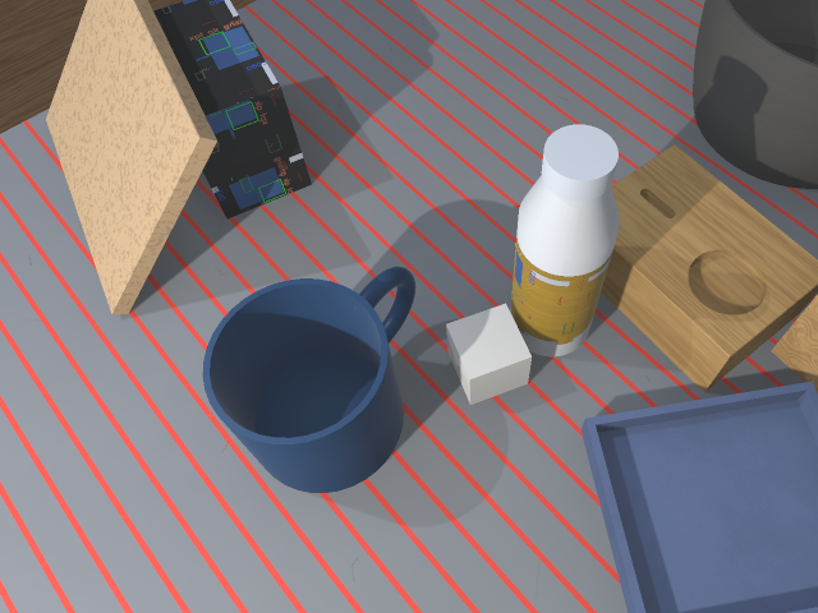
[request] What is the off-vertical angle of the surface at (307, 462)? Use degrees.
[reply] 0 deg
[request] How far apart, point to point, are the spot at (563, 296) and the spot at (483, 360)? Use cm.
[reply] 5cm
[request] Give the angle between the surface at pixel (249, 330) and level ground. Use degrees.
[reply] 90 deg
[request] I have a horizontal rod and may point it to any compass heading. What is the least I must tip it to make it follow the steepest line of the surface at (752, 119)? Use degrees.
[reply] 83 deg
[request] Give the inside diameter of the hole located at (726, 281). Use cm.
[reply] 4cm
